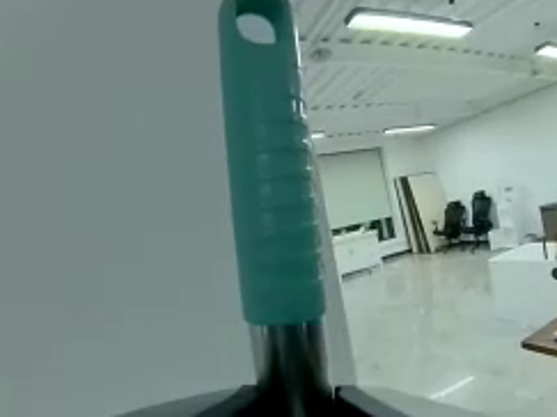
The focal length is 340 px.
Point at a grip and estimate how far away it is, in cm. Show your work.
Pixel: (269, 184)
Edge pixels: (228, 156), (310, 149)
Size in the image = √((310 − 228)² + (156 − 149)²) = 82 px
Physical size ≈ 2.2 cm
Depth = focal length × physical size / size in the image = 340 × 2.2 / 82 = 9.1 cm
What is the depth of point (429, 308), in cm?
374.3
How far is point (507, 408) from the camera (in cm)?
170.8
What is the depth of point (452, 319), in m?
3.25
